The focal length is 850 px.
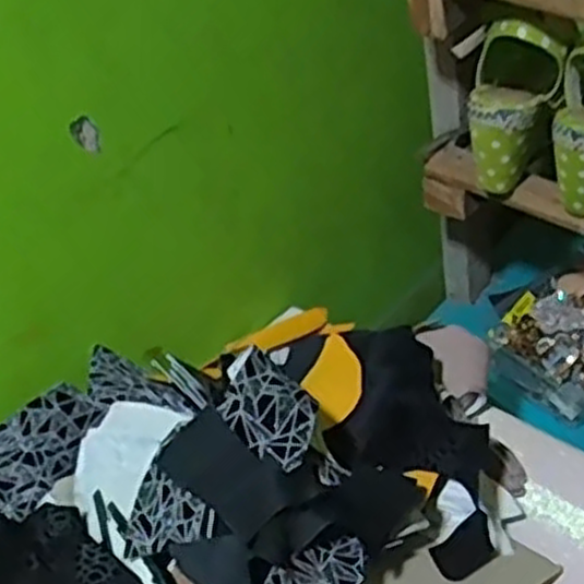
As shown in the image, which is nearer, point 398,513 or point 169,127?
point 398,513

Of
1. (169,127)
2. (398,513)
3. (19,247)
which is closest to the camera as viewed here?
(398,513)

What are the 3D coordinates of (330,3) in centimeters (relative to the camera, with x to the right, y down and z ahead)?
(4.1, -24.7, 82.4)

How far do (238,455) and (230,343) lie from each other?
285mm

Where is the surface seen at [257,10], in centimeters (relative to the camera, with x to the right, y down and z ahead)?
(-2.1, -21.8, 75.9)

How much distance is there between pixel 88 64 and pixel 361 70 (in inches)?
12.28

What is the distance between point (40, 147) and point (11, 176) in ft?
0.093

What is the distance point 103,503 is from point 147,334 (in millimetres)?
178

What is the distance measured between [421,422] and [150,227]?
26.9 cm

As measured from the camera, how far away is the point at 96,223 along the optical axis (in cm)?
69.2

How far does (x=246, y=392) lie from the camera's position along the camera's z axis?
1.824 ft

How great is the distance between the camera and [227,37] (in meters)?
0.742

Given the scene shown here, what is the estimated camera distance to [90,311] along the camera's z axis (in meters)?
0.716

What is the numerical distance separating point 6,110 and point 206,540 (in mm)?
302

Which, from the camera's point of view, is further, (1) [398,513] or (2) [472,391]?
(2) [472,391]

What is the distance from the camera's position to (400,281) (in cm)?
105.5

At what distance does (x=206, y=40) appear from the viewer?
0.727 meters

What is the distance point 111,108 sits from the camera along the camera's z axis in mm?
679

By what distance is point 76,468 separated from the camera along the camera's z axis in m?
0.663

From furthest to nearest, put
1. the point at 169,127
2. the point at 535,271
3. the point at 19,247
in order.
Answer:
the point at 535,271
the point at 169,127
the point at 19,247

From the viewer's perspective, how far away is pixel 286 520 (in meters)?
0.526

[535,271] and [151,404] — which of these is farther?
[535,271]

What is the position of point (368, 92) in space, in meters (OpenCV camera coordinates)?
(0.081, -0.192, 0.898)
